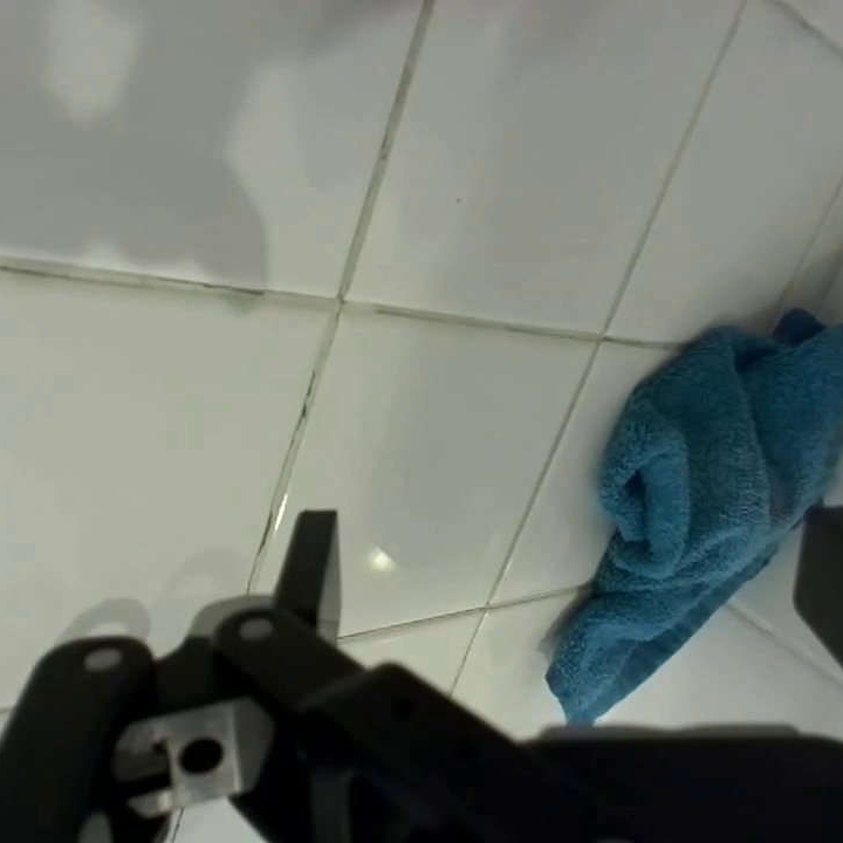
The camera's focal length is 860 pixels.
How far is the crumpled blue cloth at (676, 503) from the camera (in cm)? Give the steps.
Actual span ≈ 16.8 cm
Endpoints: (555, 648), (827, 325)
Span in pixels = √((827 − 555)² + (648 − 325)²) = 422 px
Depth = focal length × actual span ÷ span in pixels = 860 × 16.8 ÷ 422 = 34.2 cm
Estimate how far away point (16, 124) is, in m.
0.147
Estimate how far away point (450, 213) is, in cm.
21.8
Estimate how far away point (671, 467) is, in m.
0.305
